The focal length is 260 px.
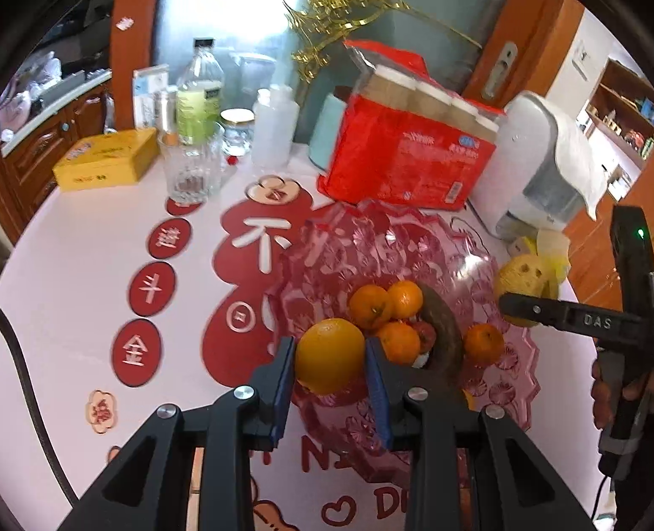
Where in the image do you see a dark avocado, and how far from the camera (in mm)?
[447, 327], 237 mm

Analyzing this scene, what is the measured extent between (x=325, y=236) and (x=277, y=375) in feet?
0.524

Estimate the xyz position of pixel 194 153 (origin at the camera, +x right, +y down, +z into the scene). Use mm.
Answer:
(-155, -134, 257)

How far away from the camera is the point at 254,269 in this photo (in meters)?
0.262

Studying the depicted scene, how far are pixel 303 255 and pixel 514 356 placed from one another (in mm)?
240

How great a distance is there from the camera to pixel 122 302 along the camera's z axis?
0.196 metres

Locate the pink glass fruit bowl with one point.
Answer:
(413, 242)

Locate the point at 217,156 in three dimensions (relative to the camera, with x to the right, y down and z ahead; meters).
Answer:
(-0.137, -0.139, 0.289)

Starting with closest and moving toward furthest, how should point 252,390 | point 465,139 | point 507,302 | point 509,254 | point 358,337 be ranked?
1. point 252,390
2. point 358,337
3. point 507,302
4. point 465,139
5. point 509,254

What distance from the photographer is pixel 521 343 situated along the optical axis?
0.703 ft

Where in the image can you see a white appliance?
(548, 162)

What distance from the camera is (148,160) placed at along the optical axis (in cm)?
31.4

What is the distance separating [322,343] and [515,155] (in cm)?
46.5

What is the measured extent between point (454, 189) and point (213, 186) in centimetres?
37.3

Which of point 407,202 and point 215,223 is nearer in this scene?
point 215,223

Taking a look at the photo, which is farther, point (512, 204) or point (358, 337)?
point (512, 204)

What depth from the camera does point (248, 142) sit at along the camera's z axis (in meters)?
0.365

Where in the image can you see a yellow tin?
[106, 160]

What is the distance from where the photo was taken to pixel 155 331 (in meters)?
0.192

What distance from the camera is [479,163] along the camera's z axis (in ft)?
1.183

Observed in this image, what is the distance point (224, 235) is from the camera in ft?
0.914
